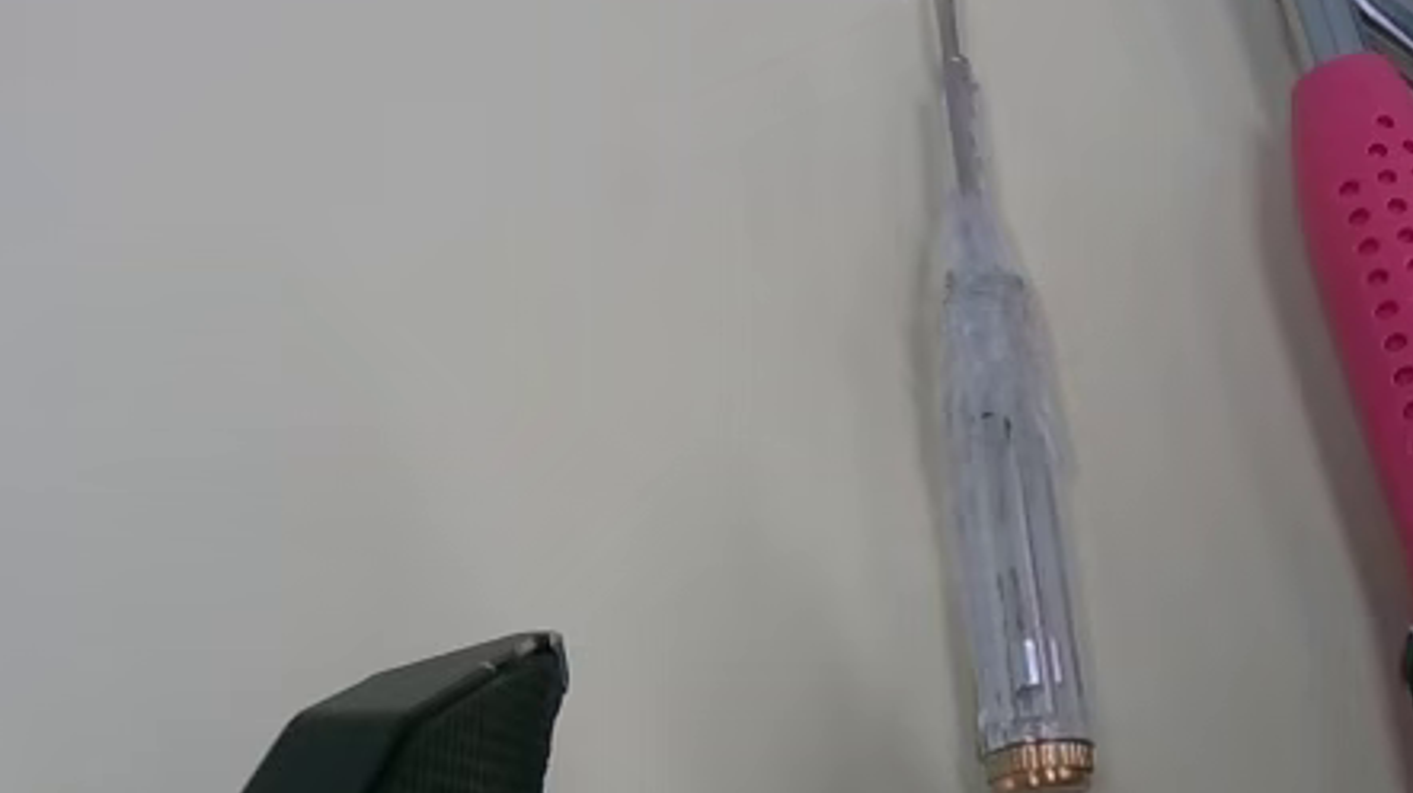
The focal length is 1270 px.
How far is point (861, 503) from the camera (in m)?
0.16
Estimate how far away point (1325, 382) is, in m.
0.17
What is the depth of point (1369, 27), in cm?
18.2
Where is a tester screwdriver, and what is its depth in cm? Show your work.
Location: (1008, 487)
Opposite edges: (943, 382), (1051, 371)
Size in pixels = √((1051 - 943)² + (382 - 371)²) = 109 px
Real size ≈ 1.4 cm
Depth = focal length × real size / size in pixels = 1270 × 1.4 / 109 = 16.3 cm
